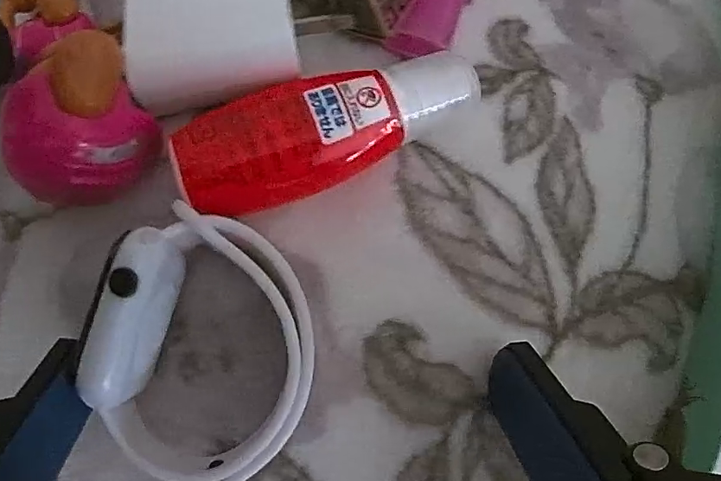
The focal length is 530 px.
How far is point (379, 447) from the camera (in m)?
0.113
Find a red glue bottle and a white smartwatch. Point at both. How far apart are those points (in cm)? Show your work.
Red glue bottle: pixel (281, 144), depth ≈ 11.9 cm
White smartwatch: pixel (137, 293), depth ≈ 10.8 cm
Gap in the image plane ≈ 4.4 cm
Depth gap = 11.9 - 10.8 = 1.1 cm
Straight-line distance = √(gap in the image plane² + depth gap²) = √(4.4² + 1.1²) = 4.5 cm
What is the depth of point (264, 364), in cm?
12.2
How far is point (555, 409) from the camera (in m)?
0.082
